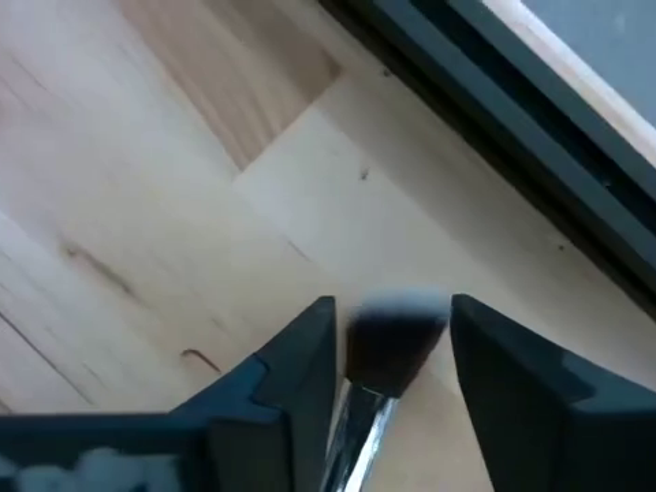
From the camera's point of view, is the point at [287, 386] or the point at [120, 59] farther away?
The point at [120, 59].

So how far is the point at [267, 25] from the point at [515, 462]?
About 4.6 in.

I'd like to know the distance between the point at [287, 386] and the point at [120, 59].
About 3.9 in.

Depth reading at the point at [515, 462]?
About 2.8 in.

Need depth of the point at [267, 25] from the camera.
About 4.7 in.

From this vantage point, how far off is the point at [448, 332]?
About 4.5 in.

